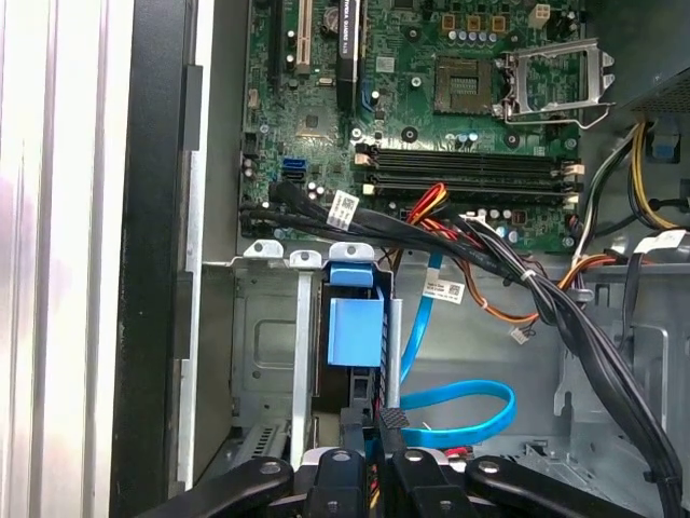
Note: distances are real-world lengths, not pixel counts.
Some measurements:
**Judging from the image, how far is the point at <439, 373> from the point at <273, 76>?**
9.8 in

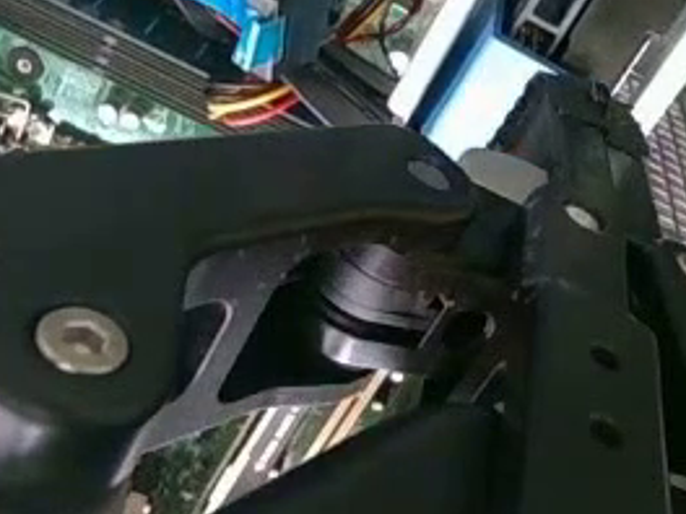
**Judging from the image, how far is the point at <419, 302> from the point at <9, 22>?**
10.4 in

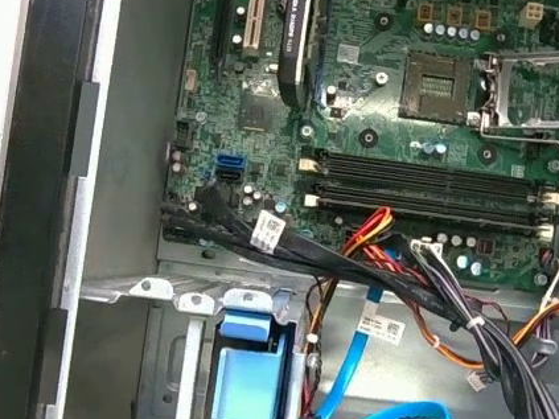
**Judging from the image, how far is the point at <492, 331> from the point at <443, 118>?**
5.3 in

